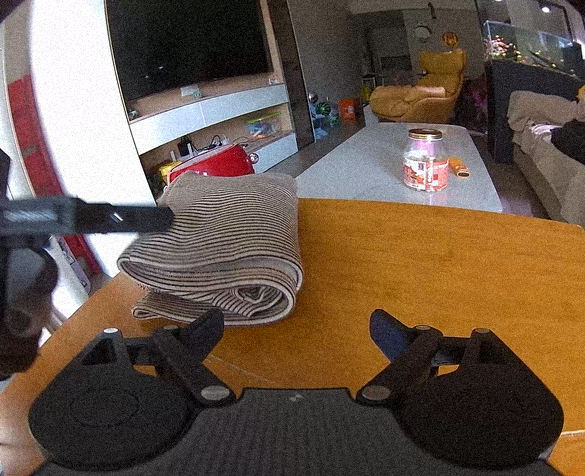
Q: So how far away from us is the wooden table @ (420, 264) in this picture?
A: 22.8 cm
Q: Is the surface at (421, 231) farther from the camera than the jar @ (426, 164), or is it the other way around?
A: the jar @ (426, 164)
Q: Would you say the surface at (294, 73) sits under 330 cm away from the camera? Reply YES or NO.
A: YES
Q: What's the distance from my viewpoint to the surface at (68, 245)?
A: 122.0 cm
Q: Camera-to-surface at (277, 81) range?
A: 235.2 cm
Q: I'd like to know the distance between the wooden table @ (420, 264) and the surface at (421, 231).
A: 5.8 cm
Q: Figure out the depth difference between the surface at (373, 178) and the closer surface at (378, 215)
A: 41.6 cm
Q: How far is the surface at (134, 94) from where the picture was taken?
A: 127.7 cm
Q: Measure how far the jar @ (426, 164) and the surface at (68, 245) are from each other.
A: 179.8 cm
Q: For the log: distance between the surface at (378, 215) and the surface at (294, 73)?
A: 286.9 cm
